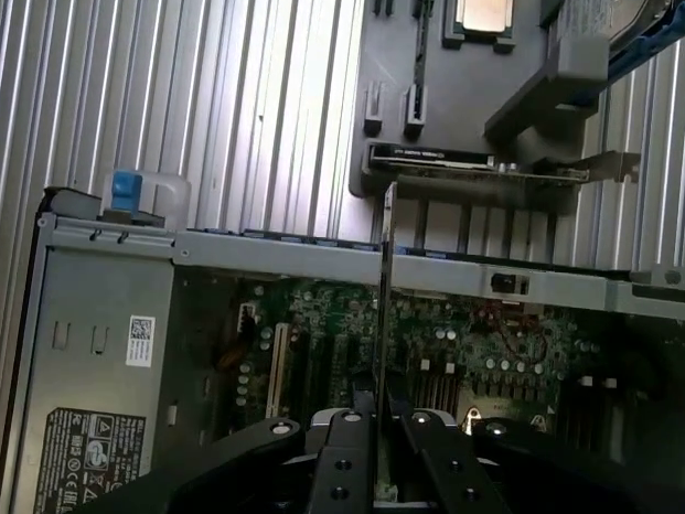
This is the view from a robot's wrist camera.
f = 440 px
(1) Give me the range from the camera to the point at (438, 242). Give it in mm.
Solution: It's 392mm away.
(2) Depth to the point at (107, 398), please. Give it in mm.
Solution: Roughly 219mm from the viewpoint.
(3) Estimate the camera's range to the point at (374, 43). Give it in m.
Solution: Estimated at 0.392m.
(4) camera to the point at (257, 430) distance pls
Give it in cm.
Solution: Maybe 10.1cm.
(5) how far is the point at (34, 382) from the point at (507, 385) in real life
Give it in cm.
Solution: I'd say 33.3cm.
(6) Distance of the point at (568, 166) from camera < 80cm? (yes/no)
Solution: Yes.
